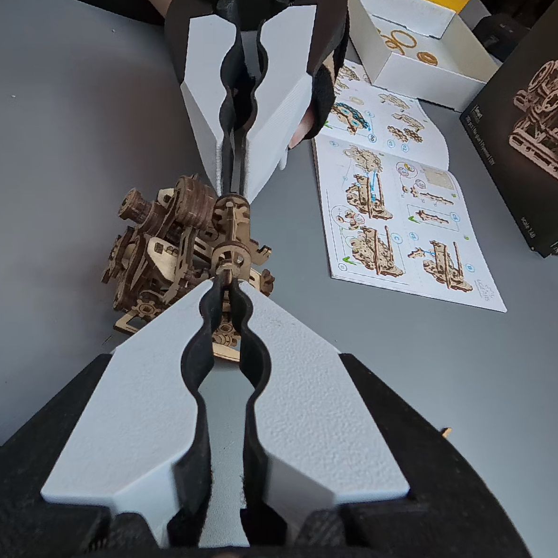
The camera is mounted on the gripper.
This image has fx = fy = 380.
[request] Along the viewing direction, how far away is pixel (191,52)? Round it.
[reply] 19 cm
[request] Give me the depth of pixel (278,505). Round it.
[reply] 7 cm
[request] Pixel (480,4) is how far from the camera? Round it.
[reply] 84 cm
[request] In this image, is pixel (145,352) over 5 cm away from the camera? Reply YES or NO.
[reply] YES
